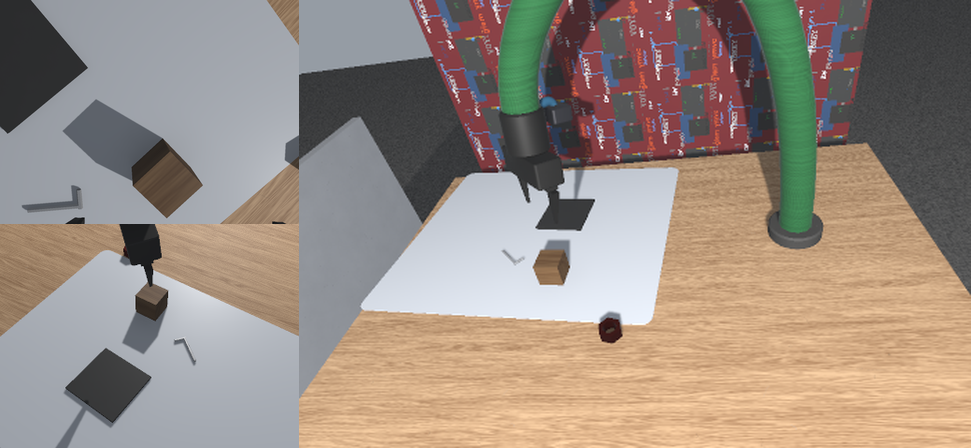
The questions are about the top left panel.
From the wrist camera view, how far is the tile at (31, 62) from the fingertips (m)? Just the number.
=> 0.187
From the wrist camera view, how far is the cube at (164, 178) from the fingertips (m)? Just the number.
=> 0.084
From the wrist camera view, how far is the hex key from the fingertips (m)? Just the number.
=> 0.163
